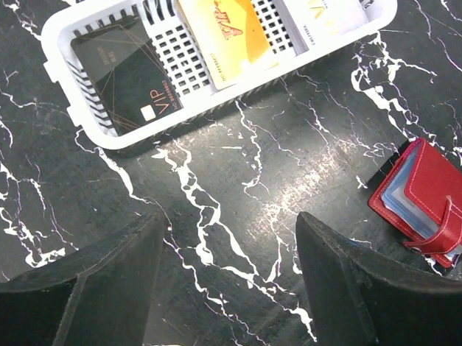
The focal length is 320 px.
Q1. Keeping the black card @ (x=113, y=51) visible while masking the orange credit card @ (x=222, y=20), from which side of the image should a card slide in: right or left?
A1. right

Q2. Where should a robot be, left or right of the black card @ (x=113, y=51), to push it away from the side edge of the picture it's nearest?
A2. left

